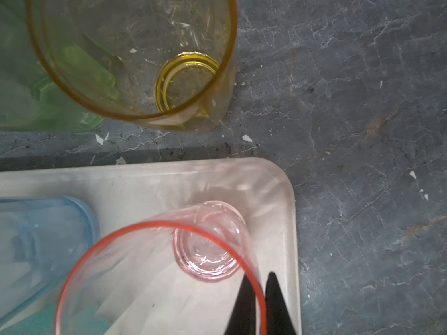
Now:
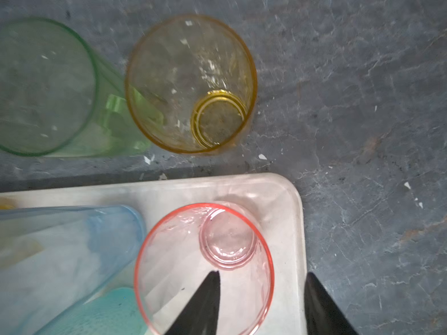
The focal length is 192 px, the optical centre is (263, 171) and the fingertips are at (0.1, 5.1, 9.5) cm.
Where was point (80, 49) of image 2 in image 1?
out of view
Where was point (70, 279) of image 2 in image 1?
out of view
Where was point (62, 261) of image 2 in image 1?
out of view
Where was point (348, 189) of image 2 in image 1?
[347, 178]
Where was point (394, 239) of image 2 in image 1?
[397, 236]
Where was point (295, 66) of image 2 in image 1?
[288, 28]
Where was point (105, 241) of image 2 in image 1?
[39, 242]
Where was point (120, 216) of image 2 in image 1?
[61, 210]
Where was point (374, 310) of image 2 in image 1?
[371, 315]
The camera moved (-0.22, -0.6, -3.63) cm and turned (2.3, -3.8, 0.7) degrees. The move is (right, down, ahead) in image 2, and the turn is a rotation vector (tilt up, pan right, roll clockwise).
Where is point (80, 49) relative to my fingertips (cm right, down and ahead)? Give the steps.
Match in image 1: out of view, so can't triangulate
Depth ≈ 12.8 cm
Right of the camera ≈ -12.2 cm
Down from the camera ≈ -7.6 cm
From the fingertips = (right, down, depth) − fingertips = (-12.2, -7.6, 12.8) − (0.1, 5.1, 9.5) = (-12.3, -12.7, 3.3) cm
Would the fingertips close on that exact spot? no
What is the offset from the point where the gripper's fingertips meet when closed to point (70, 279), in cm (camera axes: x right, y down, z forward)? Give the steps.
Match in image 1: out of view, so can't triangulate
Depth ≈ 11.7 cm
Right of the camera ≈ -11.8 cm
Down from the camera ≈ 6.2 cm
From the fingertips = (right, down, depth) − fingertips = (-11.8, 6.2, 11.7) − (0.1, 5.1, 9.5) = (-11.9, 1.1, 2.2) cm
Would the fingertips close on that exact spot? no
